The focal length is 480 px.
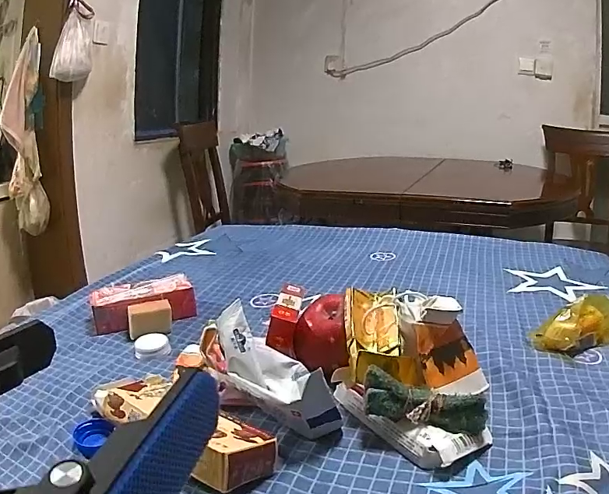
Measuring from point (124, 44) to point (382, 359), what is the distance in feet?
6.218

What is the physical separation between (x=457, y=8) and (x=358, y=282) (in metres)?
2.009

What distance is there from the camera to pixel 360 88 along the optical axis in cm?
242.3

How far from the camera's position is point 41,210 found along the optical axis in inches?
61.50

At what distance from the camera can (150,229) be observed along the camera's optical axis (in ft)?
6.884

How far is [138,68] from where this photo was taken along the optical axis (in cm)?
196.1

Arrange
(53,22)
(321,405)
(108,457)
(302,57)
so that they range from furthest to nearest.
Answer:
(302,57)
(53,22)
(321,405)
(108,457)

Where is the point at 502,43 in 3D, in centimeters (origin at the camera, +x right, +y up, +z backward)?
(93.2, 101.9, -205.9)

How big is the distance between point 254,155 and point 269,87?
44.7 centimetres

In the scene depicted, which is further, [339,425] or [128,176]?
[128,176]

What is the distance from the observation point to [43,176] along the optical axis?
1601 millimetres

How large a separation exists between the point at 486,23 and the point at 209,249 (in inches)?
76.65

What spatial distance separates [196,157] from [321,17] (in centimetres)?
103.5

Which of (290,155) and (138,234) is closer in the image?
(138,234)

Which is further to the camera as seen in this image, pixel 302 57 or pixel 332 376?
pixel 302 57

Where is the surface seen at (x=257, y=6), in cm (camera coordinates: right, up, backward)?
(-33.8, 138.3, -255.0)

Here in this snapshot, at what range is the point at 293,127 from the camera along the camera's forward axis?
2.635 m

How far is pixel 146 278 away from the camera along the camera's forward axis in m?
0.711

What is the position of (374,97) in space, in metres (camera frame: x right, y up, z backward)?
(0.343, 0.780, -2.401)

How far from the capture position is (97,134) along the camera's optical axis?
1.727 meters

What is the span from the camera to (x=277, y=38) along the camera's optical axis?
2.547 m

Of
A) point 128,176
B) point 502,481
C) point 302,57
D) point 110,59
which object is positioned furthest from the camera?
point 302,57

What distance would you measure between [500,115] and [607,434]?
2.156m
